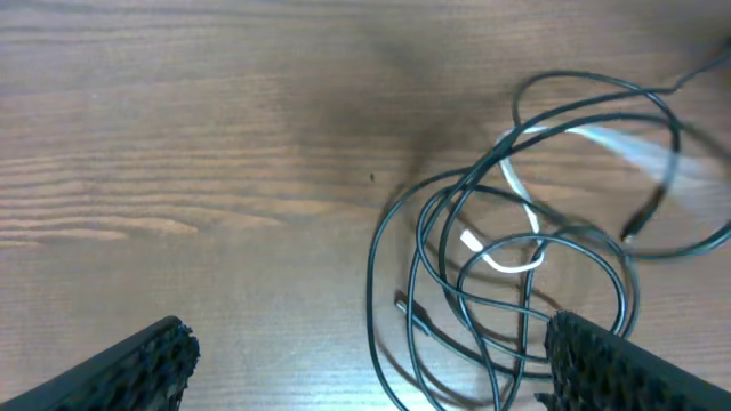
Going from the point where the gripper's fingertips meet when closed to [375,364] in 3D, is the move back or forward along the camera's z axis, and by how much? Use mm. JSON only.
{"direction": "forward", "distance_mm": 197}

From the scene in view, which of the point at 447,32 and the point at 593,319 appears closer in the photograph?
the point at 593,319

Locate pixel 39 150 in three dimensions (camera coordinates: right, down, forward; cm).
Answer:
(-29.5, -5.0, 32.9)

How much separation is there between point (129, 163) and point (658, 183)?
0.460 meters

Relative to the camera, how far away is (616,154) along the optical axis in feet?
1.048

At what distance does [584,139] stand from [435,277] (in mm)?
179

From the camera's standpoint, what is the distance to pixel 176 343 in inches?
3.47

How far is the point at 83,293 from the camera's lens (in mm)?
306

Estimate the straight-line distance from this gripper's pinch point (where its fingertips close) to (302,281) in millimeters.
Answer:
218

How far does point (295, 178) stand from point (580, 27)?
29.8 cm

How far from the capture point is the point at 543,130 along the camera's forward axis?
0.324 meters

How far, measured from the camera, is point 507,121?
326 millimetres

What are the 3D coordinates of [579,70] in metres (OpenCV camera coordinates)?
(0.192, -0.124, 0.334)

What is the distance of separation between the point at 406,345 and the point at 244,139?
222mm

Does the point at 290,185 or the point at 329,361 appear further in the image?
the point at 290,185

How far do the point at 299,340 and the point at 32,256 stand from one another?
0.789 ft

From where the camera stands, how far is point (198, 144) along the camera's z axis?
0.327 metres

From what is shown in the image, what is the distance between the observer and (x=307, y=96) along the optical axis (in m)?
0.333

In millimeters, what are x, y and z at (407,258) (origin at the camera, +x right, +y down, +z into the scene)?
(32, 43, 307)

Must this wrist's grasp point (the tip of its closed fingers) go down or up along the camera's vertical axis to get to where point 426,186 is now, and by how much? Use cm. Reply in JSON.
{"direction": "up", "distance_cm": 5.0}

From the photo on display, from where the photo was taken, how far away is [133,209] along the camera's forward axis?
0.318 meters

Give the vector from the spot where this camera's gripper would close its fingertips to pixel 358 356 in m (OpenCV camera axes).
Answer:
(-0.007, 0.086, 0.199)

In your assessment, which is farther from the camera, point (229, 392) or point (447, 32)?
point (447, 32)

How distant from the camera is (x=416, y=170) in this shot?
1.049 feet

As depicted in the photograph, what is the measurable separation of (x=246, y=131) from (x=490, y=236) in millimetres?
230
